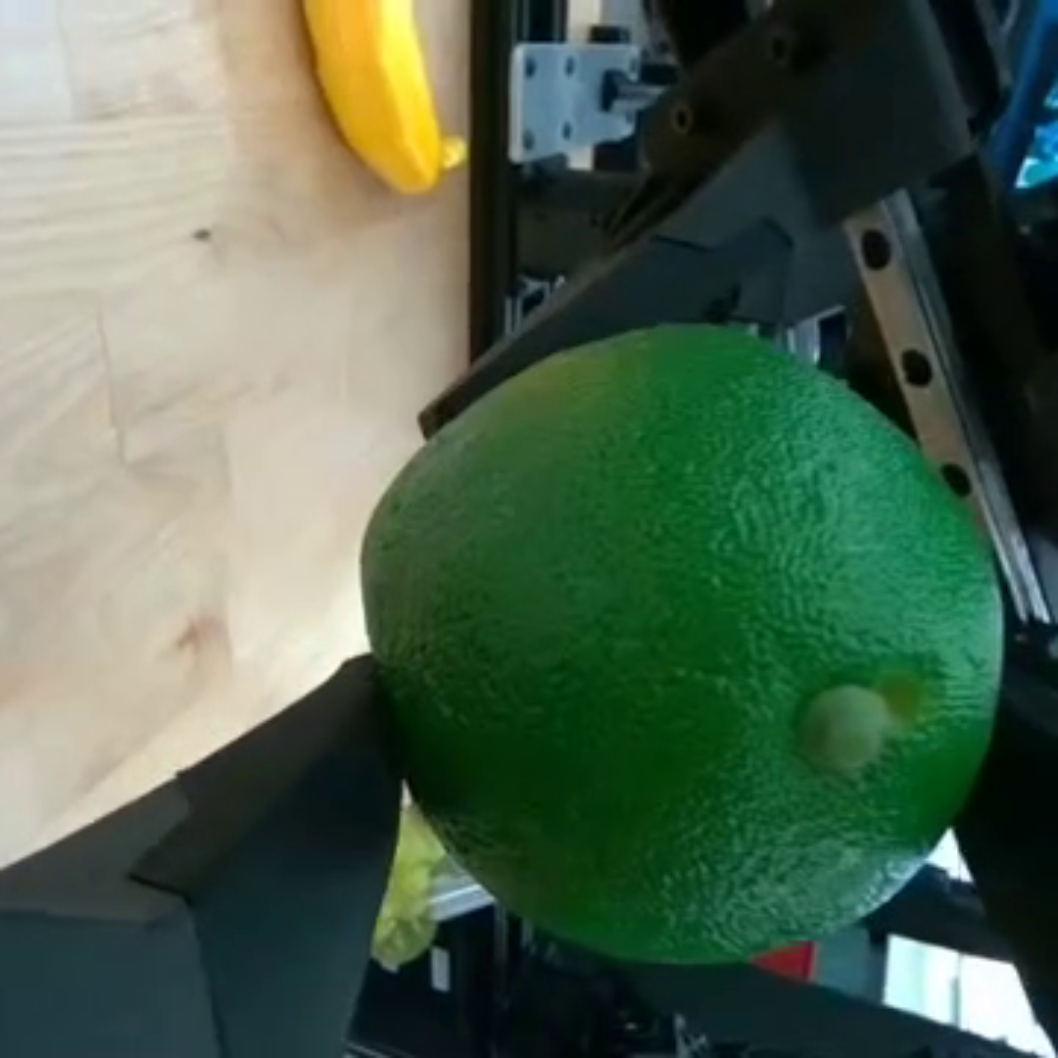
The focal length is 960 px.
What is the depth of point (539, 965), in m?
0.752
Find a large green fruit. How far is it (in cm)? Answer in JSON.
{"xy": [677, 577], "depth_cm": 7.8}
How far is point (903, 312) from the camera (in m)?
0.151
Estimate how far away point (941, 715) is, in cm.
8.1
